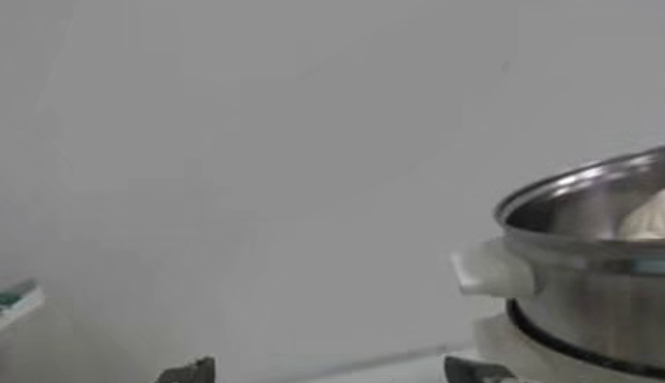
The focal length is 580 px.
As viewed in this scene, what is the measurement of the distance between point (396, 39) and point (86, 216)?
0.443 meters

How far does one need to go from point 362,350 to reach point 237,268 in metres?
0.194

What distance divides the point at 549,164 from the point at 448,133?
0.124 m

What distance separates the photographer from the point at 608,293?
0.310 metres

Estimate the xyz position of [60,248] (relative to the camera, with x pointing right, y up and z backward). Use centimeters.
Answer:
(-35.8, -7.4, -72.9)

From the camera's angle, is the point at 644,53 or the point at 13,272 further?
the point at 13,272

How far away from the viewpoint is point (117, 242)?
72.6 centimetres

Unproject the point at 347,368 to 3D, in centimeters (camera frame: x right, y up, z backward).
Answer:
(1.9, -23.3, -74.4)

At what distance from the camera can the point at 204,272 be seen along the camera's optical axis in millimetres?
730

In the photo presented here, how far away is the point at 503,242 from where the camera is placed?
0.397 meters

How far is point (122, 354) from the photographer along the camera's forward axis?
0.747m

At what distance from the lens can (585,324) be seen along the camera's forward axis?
327 millimetres

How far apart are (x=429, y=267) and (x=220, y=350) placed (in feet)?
0.965

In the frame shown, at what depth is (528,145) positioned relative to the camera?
694mm

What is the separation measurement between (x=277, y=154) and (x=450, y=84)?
21.8cm

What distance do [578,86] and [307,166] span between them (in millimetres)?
325

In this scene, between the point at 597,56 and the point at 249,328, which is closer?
the point at 597,56

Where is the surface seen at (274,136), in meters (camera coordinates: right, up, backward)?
(-0.072, 0.065, -0.703)

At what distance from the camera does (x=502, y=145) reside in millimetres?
695

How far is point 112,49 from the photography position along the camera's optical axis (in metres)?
0.693
